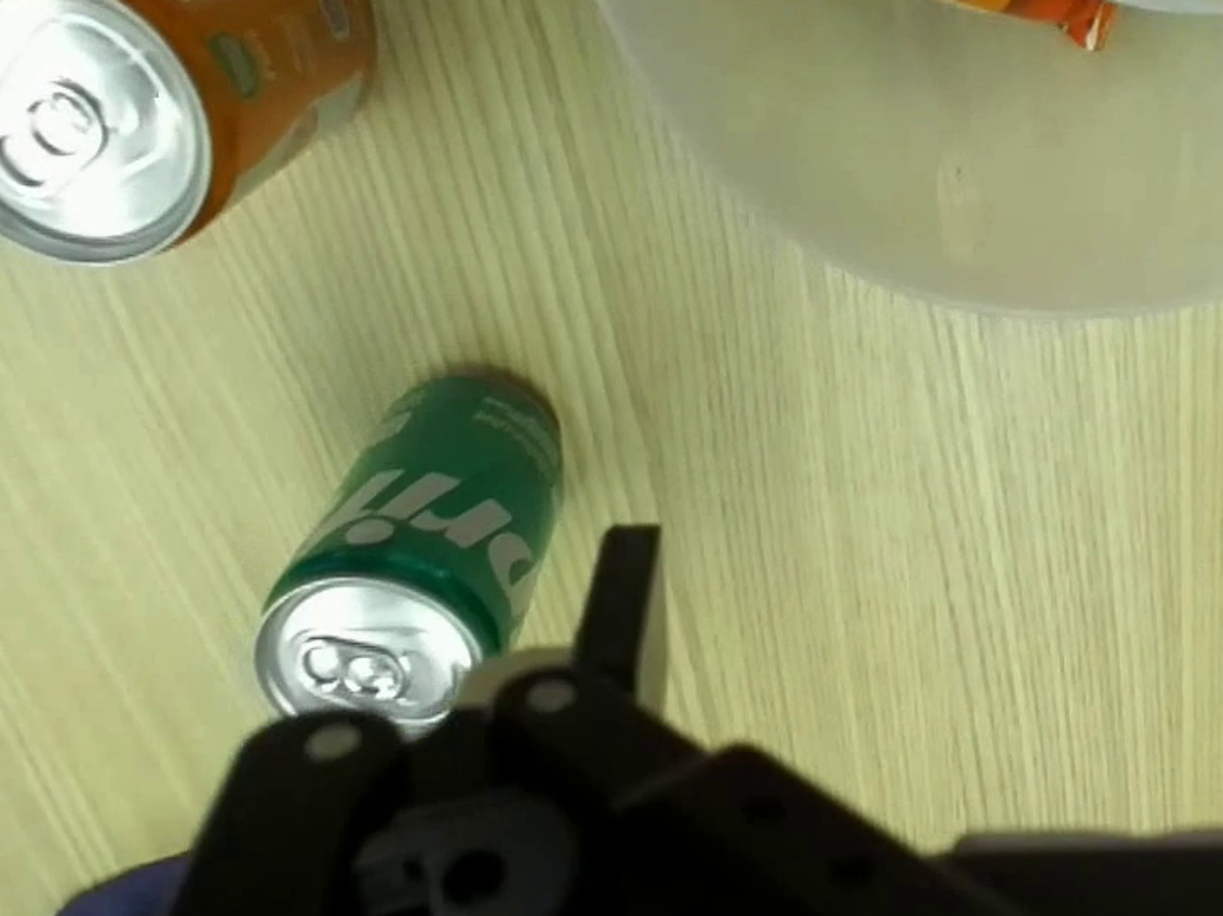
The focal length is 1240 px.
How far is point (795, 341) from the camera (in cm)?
34.7
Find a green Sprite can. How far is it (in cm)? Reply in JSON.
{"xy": [397, 599], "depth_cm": 27.1}
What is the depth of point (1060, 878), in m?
0.094
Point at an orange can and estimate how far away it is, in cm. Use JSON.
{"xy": [142, 59], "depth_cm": 22.0}
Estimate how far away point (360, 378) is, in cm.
35.7
